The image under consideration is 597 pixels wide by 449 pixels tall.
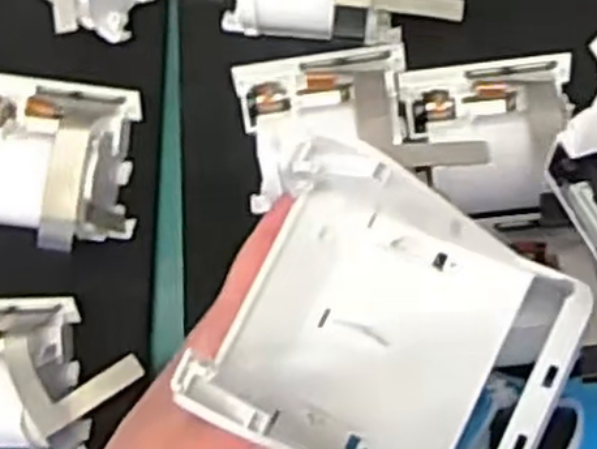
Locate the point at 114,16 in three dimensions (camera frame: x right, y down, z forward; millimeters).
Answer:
(-84, -95, 427)

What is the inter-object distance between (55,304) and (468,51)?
234 millimetres

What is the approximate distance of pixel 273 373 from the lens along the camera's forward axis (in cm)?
31.1

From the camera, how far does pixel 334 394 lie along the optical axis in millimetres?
307

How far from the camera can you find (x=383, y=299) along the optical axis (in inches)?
12.38

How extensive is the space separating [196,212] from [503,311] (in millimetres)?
191

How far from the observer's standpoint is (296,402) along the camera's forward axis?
0.308m

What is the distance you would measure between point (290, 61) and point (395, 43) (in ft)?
0.165

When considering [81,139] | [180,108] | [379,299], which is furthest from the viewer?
[180,108]

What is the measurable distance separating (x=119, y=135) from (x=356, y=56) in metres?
0.118

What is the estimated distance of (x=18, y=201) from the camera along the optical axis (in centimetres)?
42.6

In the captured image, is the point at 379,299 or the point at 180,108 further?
the point at 180,108

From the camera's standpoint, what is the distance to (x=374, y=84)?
40.2cm

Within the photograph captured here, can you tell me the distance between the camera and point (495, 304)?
0.300 m

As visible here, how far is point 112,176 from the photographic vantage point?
441 millimetres

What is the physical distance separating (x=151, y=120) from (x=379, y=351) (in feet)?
0.648

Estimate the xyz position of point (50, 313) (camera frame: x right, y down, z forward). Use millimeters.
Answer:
(-116, 43, 432)

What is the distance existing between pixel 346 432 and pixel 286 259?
6.3 cm

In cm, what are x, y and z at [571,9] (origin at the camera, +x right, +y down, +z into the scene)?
(13.5, -10.6, 44.0)

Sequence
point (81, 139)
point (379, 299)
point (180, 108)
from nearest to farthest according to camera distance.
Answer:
point (379, 299), point (81, 139), point (180, 108)

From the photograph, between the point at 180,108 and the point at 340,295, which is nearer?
the point at 340,295

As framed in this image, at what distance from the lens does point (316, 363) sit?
0.312 metres
